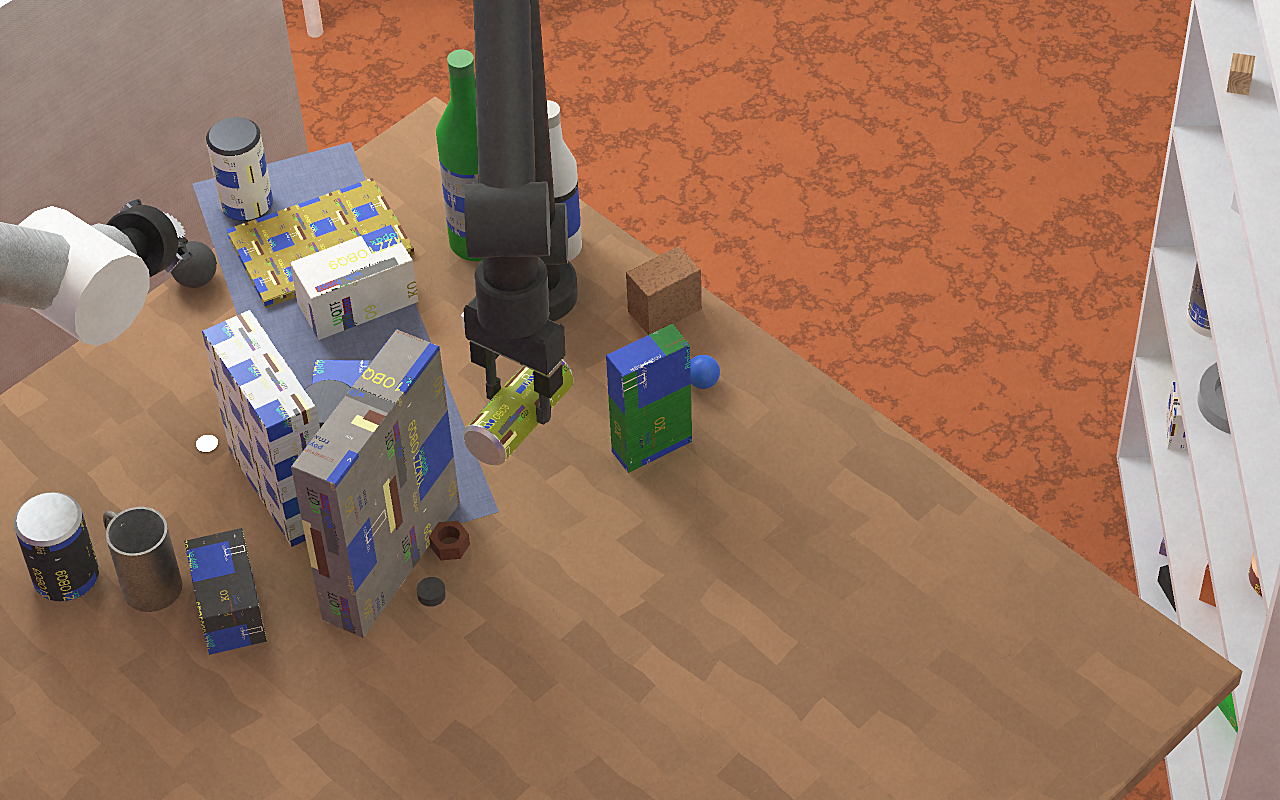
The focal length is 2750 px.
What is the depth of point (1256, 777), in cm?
335.4
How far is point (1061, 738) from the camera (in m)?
2.885
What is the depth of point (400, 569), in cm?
301.9
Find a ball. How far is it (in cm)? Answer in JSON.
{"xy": [196, 266], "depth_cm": 329.3}
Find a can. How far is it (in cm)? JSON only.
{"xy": [56, 546], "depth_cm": 295.9}
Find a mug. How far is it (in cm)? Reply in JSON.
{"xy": [143, 558], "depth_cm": 295.2}
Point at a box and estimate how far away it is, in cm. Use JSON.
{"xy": [664, 290], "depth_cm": 321.8}
